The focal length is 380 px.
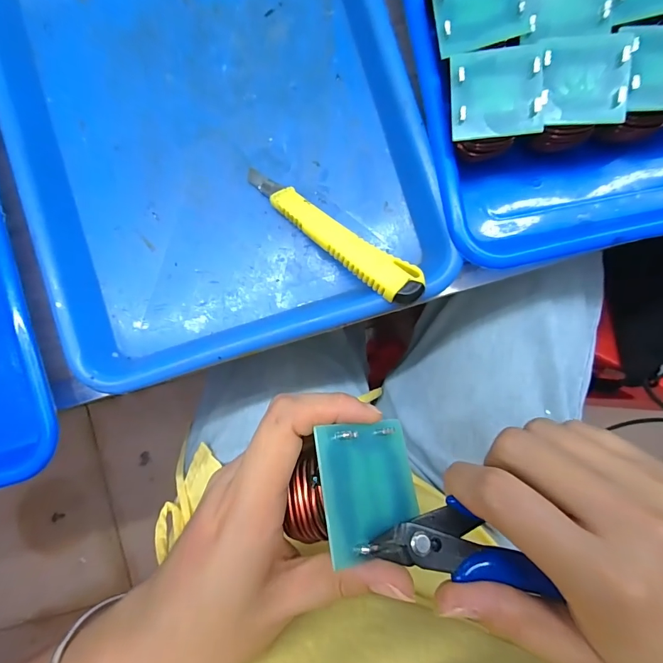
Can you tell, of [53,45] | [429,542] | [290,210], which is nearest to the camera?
[429,542]

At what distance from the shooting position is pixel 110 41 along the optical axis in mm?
265

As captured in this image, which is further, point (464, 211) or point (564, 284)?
point (564, 284)

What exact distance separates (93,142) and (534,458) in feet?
1.049

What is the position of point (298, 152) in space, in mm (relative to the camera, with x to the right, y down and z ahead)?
(-22, -121, 257)

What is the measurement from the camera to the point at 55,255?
23.5cm

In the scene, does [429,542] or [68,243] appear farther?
[68,243]

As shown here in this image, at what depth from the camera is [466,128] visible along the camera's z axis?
0.206 meters

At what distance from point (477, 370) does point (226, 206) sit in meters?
0.240

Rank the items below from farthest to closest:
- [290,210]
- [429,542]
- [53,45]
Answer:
[53,45]
[290,210]
[429,542]

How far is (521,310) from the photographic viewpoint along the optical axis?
1.007 ft

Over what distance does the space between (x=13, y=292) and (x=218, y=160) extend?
15.3 centimetres

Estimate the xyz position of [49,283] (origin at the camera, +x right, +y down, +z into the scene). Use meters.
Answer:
(-0.170, -0.029, 0.229)

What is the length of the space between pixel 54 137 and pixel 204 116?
0.101m

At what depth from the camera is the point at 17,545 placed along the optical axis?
1062 millimetres

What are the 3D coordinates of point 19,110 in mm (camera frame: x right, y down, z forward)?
(-197, -140, 241)

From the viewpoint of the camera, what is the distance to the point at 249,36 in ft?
0.860

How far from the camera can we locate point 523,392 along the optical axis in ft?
1.024

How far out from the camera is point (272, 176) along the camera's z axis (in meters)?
0.253

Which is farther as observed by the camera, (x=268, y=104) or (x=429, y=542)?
(x=268, y=104)

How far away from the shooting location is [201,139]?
26.1 centimetres

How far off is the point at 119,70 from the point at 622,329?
0.576m

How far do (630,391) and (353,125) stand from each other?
57.6 centimetres
